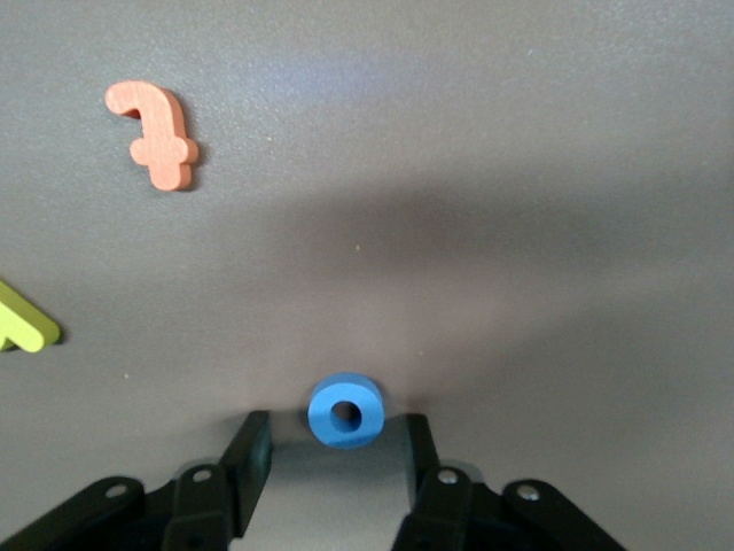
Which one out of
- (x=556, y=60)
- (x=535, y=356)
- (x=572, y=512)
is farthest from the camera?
(x=535, y=356)

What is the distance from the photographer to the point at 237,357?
0.490 ft

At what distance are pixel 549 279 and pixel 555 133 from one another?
1.77 inches

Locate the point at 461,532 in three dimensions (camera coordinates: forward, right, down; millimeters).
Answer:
(90, 19, 52)

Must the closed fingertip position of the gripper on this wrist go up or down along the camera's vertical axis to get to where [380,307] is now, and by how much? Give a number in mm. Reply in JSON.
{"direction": "up", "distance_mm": 50}

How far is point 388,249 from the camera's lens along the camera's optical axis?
14.0cm

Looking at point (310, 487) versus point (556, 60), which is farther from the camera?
point (310, 487)

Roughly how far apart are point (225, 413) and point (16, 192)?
97 millimetres

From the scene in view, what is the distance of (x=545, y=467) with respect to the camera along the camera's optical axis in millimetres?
158

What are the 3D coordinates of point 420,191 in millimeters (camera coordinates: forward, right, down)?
(136, 15, -26)

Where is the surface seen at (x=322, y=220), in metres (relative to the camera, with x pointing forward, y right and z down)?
(0.138, -0.015, -0.018)

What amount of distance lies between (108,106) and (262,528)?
5.99 inches

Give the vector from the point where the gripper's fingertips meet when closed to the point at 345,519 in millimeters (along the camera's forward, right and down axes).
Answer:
(1, 2, 30)

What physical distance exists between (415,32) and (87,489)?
14.9 cm

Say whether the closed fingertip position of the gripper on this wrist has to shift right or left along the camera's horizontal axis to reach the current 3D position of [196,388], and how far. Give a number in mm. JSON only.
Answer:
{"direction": "left", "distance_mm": 49}

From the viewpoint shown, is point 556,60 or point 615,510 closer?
point 556,60

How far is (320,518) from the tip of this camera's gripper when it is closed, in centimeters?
3.1

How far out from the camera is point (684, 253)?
0.140m

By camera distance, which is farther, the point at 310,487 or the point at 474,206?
the point at 310,487

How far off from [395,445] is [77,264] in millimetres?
122

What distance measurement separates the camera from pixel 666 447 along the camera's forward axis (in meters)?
0.156

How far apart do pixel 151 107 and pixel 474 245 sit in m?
0.102

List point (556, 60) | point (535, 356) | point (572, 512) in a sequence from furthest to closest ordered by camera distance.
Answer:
point (535, 356), point (556, 60), point (572, 512)

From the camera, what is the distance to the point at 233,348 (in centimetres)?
14.9

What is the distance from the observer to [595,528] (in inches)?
3.74

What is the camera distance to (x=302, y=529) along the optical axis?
0.166 meters

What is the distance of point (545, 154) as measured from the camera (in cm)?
13.3
